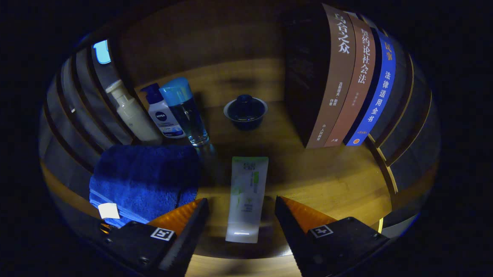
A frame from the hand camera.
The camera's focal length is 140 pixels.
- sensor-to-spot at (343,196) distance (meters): 0.15
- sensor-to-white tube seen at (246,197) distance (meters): 0.16
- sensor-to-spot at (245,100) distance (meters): 0.23
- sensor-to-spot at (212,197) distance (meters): 0.17
